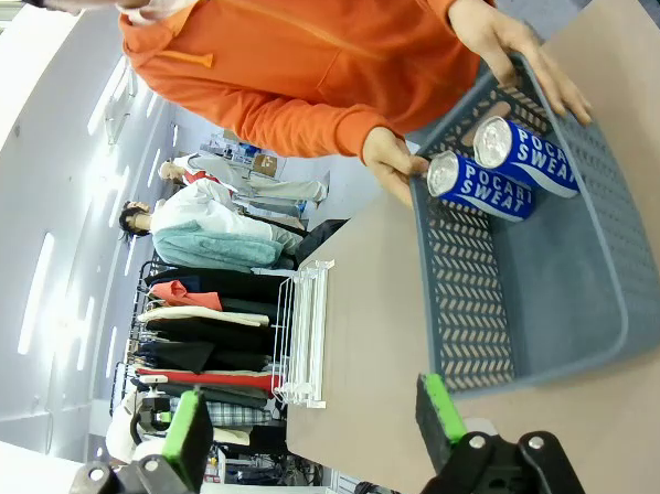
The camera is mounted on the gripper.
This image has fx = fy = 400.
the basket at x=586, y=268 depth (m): 0.360
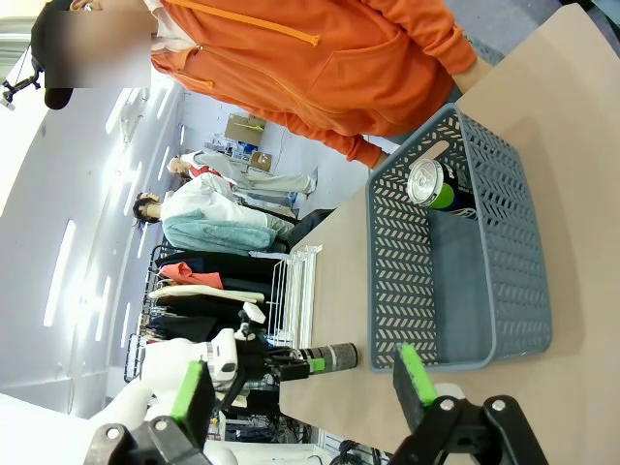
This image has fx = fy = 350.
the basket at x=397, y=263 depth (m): 0.518
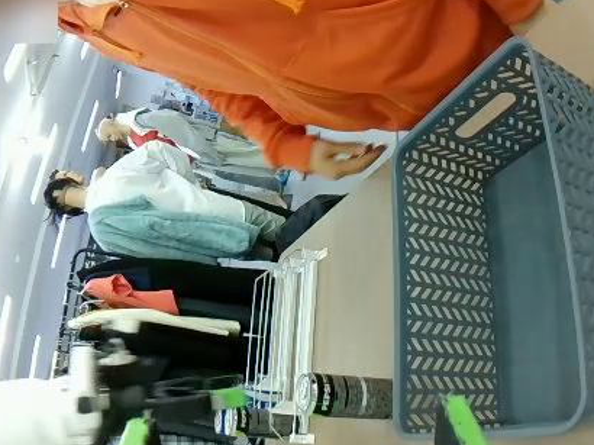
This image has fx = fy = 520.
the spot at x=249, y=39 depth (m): 0.582
